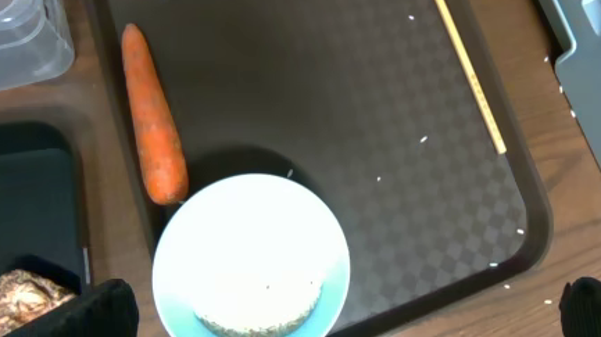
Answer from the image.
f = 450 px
> Tell me if the tool tip is pointed at the brown serving tray at column 312, row 79 with no more than 3.9 centimeters of miss. Yes or no?
No.
> Tell me the sideways distance I'd have to cover to line up with the orange carrot at column 161, row 158.
For the orange carrot at column 161, row 158: 12.7 centimeters to the left.
> how far ahead of the gripper tips is the brown serving tray at column 312, row 79 along its axis
I'd say 27.9 centimeters.
